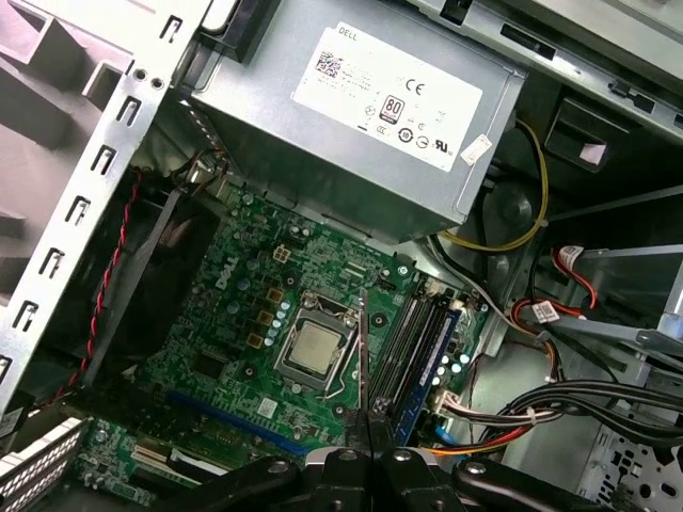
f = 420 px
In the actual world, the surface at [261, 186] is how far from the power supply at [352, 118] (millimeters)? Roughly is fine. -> Approximately 146 millimeters.
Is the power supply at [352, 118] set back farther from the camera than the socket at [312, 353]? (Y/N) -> N.
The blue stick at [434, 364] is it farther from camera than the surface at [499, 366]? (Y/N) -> N.
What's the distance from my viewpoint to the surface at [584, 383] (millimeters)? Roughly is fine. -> Approximately 278 millimeters.
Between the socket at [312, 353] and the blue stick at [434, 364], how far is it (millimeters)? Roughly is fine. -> Approximately 91 millimeters.
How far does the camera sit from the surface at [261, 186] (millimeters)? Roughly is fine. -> Approximately 319 millimeters.
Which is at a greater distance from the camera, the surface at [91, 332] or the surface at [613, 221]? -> The surface at [613, 221].
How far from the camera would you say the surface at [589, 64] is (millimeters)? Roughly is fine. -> Approximately 190 millimeters.
